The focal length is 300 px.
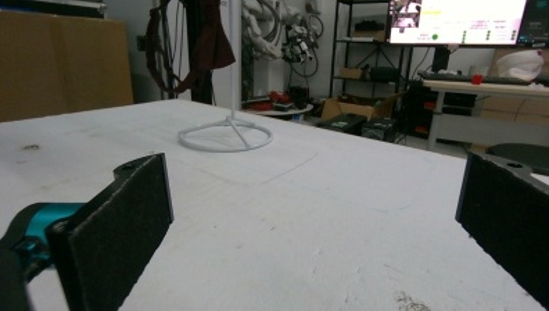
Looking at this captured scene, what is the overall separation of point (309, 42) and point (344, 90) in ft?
2.43

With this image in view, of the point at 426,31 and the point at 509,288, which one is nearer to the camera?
the point at 509,288

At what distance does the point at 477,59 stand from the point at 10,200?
3114mm

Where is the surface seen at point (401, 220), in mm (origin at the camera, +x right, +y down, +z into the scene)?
(105, 53, 247)

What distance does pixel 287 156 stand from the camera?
384mm

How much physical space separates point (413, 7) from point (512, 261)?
176.7 centimetres

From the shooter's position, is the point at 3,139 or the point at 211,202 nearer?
the point at 211,202

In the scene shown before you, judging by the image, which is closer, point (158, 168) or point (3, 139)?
point (158, 168)

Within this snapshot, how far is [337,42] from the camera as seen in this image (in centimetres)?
309.7

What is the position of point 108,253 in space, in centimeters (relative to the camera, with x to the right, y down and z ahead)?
(-3.5, 2.1, 6.5)

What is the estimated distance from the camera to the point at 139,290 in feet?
0.57

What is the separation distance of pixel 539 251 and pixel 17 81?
5.934 ft

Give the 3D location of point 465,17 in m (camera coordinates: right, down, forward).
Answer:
(0.927, -0.672, 1.427)

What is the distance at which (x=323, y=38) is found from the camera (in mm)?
3301

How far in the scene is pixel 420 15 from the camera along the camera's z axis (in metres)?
1.51

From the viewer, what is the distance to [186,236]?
22.1 centimetres

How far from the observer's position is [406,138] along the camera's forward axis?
260.5cm

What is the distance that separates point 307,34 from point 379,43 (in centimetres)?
71.7

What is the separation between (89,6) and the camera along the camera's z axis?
1754 millimetres

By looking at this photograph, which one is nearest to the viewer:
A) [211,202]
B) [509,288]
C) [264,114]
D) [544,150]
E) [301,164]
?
[509,288]

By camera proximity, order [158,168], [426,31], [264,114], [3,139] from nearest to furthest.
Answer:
[158,168] < [3,139] < [426,31] < [264,114]

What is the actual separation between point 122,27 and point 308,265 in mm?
1897

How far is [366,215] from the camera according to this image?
252mm
